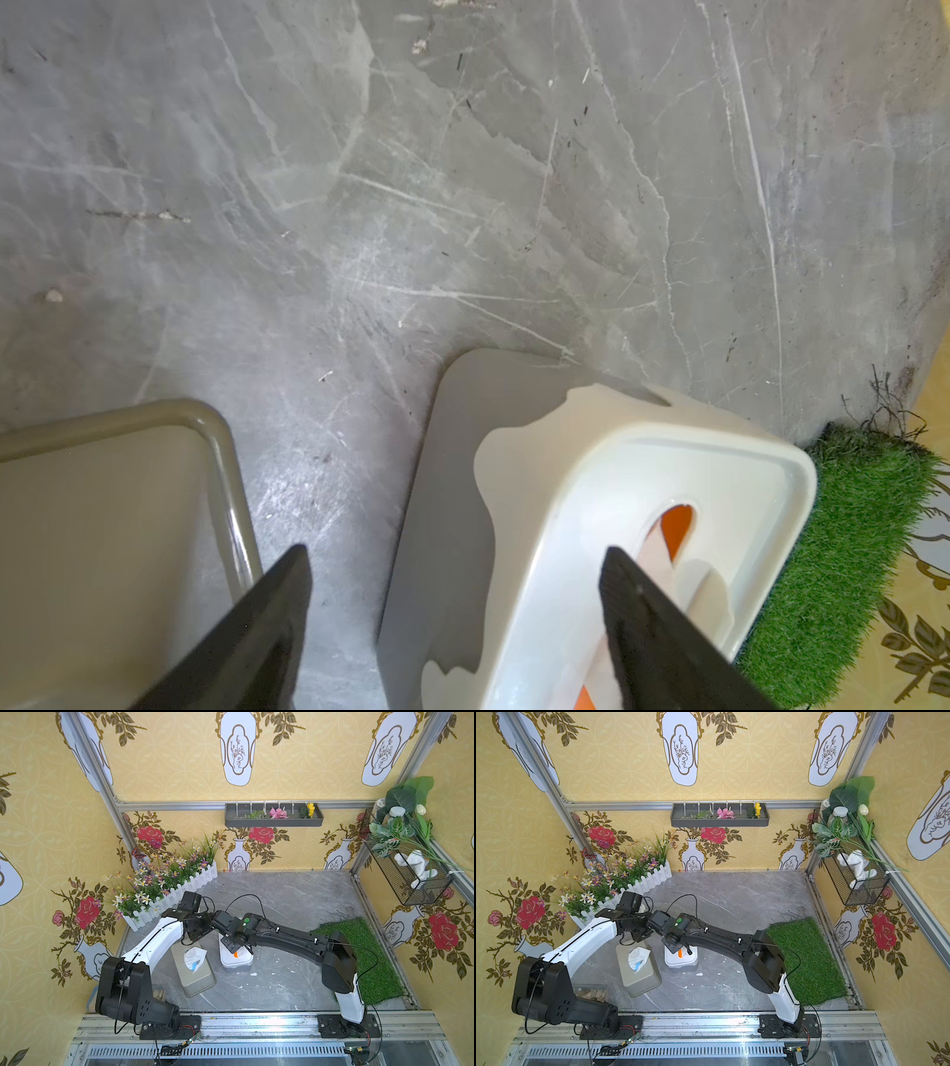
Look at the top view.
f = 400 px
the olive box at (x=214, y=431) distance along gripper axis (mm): 66
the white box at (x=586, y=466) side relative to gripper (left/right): right
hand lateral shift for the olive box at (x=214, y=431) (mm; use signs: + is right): -95
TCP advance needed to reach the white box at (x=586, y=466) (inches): 1.2
